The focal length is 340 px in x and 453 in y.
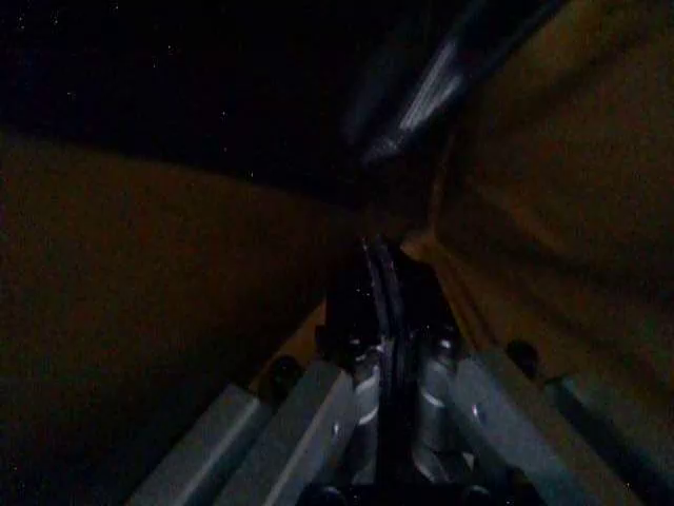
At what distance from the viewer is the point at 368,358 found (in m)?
0.091

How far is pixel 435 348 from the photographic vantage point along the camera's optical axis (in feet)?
0.297

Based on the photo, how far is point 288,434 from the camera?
0.067 metres

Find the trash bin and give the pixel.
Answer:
[137, 316]

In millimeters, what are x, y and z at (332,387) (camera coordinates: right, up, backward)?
(0, -22, -76)

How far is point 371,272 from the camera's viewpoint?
4.72 inches

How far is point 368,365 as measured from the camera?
0.295 feet

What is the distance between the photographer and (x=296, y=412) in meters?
0.071

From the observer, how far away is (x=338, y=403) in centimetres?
7.7

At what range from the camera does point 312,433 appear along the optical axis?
0.221ft
